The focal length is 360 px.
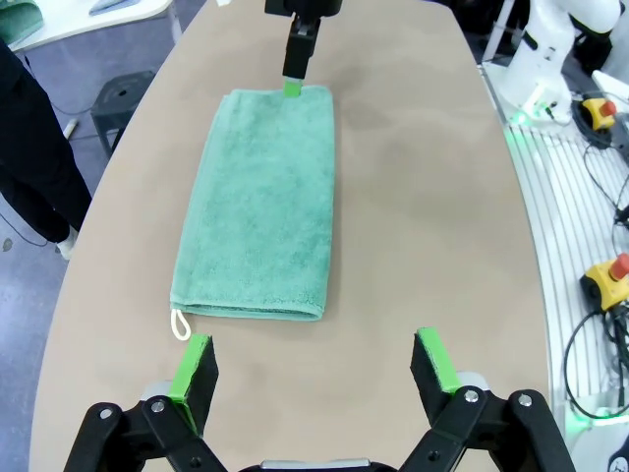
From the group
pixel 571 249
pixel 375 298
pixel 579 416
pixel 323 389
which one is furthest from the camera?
pixel 571 249

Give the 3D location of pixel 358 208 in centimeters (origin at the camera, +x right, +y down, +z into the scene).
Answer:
(5.4, -4.0, 42.5)

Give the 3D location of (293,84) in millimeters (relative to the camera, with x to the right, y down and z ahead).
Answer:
(-25, -203, 429)

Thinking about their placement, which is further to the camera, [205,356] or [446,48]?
[446,48]

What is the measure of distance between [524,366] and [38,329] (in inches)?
66.90

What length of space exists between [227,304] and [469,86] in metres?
0.531

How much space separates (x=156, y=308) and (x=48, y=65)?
121.85 inches

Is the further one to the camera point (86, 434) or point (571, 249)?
point (571, 249)

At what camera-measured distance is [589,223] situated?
58.5 cm

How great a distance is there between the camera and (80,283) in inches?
14.80

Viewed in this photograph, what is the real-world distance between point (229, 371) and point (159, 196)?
243 mm

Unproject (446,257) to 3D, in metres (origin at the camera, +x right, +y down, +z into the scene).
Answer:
(0.155, 0.017, 0.395)

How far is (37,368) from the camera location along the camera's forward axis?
1.127 m

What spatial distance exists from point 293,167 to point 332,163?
51 mm

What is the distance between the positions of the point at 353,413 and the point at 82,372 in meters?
0.301

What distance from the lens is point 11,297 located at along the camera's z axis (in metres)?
1.263

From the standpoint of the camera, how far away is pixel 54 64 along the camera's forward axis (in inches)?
83.09

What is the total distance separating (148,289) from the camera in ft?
1.231

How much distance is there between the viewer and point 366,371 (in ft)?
1.107

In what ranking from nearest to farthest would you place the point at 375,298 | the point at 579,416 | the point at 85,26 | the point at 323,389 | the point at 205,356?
the point at 205,356
the point at 323,389
the point at 375,298
the point at 579,416
the point at 85,26

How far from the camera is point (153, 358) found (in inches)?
13.35

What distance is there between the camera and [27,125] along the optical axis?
69.2 cm

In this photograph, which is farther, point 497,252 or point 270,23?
point 270,23
